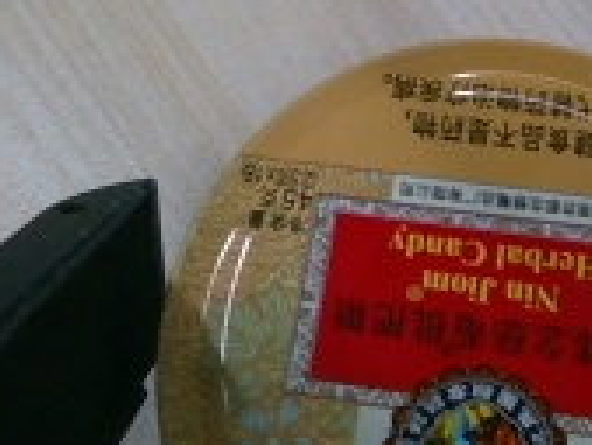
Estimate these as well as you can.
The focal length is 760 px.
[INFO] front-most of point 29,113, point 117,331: point 117,331
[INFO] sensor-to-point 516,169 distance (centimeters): 8.1
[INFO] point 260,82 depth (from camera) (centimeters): 11.4
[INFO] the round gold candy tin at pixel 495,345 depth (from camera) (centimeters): 7.8
